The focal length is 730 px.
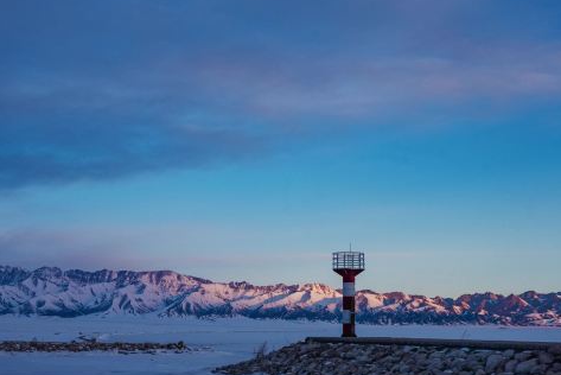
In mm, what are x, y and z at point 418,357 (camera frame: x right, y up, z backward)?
(4190, -5185, -22029)

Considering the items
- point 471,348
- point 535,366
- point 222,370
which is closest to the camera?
point 535,366

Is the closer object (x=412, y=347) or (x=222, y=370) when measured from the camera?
(x=412, y=347)

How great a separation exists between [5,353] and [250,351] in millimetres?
16244

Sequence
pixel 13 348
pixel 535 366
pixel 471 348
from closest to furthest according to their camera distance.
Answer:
pixel 535 366 < pixel 471 348 < pixel 13 348

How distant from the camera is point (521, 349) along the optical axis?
19.1 metres

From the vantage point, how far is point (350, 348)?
91.1 ft

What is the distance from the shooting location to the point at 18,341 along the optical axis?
196 feet

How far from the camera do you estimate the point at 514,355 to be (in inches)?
731

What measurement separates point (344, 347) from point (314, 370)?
2.63 m

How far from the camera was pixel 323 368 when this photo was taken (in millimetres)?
25859

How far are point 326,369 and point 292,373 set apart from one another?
204cm

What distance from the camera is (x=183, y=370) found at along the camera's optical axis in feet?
113

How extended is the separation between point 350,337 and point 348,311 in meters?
2.83

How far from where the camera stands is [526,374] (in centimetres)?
1687

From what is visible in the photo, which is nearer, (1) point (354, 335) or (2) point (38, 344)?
(1) point (354, 335)

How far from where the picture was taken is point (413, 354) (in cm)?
2290

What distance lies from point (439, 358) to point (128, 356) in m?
28.3

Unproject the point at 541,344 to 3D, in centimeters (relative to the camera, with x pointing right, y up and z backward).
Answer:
(681, -410, -1885)

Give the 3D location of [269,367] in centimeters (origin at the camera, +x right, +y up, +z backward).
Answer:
(-43, -730, -2943)

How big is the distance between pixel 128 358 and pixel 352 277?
15917 millimetres

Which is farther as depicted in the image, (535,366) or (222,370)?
(222,370)

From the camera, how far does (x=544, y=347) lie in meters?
18.3
